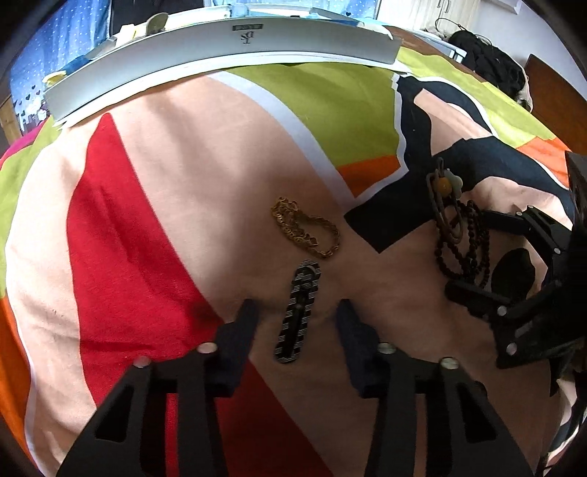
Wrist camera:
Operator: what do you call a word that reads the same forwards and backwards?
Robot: a palindrome
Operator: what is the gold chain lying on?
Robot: it's lying on the patterned fabric.
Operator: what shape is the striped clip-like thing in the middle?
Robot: long, thin and straight
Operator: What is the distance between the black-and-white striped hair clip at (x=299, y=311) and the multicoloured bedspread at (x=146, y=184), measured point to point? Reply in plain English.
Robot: Just about 11.8 cm.
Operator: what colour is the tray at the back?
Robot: the tray is a pale grey or white.
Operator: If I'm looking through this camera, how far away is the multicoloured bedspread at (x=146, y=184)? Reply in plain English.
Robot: It's roughly 11.1 cm from the lens.
